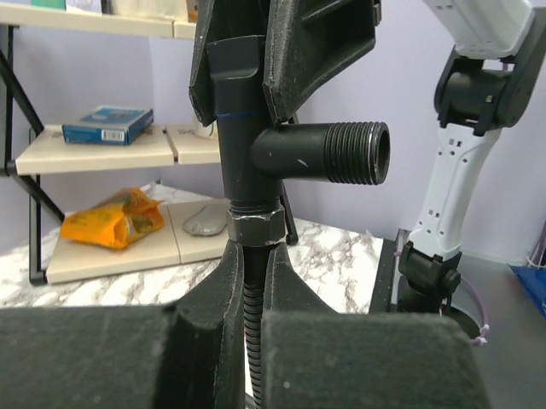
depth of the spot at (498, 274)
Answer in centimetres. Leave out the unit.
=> 71.7
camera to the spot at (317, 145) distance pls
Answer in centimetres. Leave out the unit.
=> 10.6
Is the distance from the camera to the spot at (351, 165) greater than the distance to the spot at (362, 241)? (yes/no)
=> no
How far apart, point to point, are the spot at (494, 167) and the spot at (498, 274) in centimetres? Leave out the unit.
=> 23.4
